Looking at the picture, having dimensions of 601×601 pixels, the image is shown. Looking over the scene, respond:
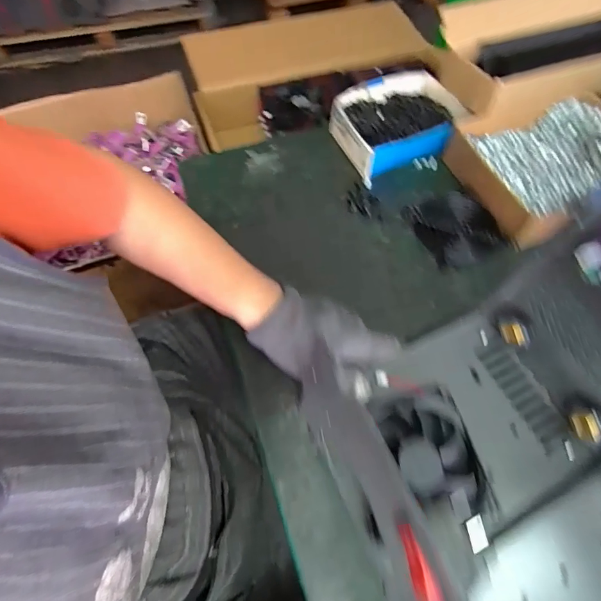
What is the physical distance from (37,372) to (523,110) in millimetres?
571

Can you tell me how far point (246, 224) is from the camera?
450 mm

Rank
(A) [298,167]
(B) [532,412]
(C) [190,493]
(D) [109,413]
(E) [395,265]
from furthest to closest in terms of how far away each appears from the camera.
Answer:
(A) [298,167] → (E) [395,265] → (C) [190,493] → (B) [532,412] → (D) [109,413]

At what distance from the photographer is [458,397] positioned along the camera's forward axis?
1.194 feet

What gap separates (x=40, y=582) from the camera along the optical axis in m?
0.21

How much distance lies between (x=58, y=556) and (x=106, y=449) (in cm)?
5.2

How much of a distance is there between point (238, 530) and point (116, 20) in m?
2.13

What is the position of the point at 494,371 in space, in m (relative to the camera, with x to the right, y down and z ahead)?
(0.181, 0.063, 0.370)

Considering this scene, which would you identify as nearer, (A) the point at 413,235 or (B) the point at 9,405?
(B) the point at 9,405

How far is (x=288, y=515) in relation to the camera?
13.21 inches

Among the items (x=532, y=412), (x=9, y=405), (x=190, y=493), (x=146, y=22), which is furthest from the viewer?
(x=146, y=22)

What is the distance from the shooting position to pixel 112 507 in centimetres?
24.8

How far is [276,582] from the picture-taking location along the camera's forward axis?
0.49 meters

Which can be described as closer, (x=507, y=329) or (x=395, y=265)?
(x=507, y=329)

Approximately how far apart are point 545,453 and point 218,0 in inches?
89.88

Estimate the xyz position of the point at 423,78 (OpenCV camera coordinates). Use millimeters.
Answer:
(174, -316, 516)

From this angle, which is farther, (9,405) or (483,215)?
(483,215)

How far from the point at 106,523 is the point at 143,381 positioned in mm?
86

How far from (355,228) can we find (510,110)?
0.25 m

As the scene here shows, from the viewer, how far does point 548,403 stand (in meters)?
0.36

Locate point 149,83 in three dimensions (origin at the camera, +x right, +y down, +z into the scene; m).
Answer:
(-0.301, -0.434, 0.730)

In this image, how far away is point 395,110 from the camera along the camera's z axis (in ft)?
1.68

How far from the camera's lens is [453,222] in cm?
43.8
